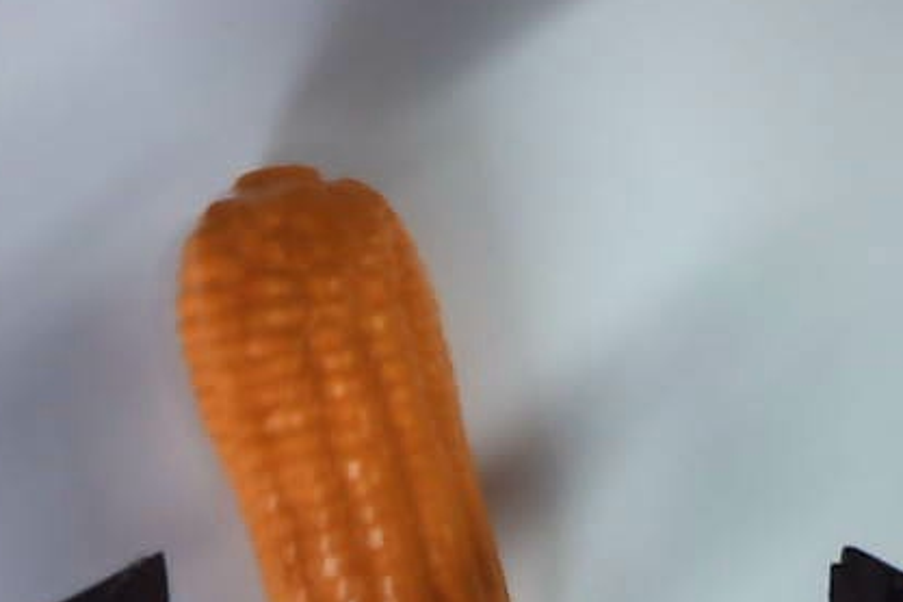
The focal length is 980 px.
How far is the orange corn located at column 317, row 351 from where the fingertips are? 5.7 cm
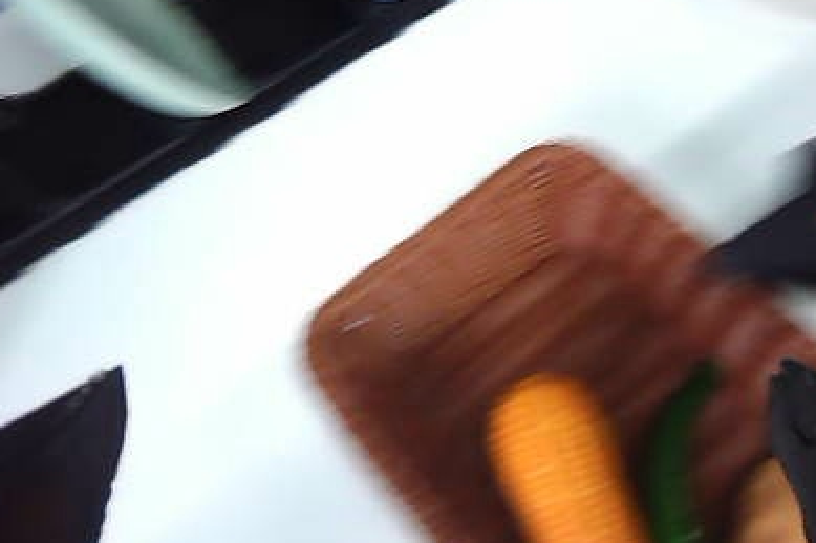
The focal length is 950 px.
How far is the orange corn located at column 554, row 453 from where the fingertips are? 30.8 cm
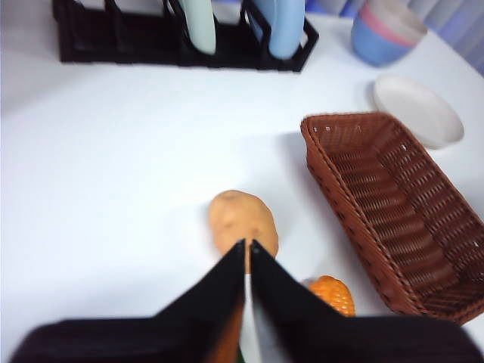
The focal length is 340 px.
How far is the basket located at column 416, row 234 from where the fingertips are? 40.3 cm
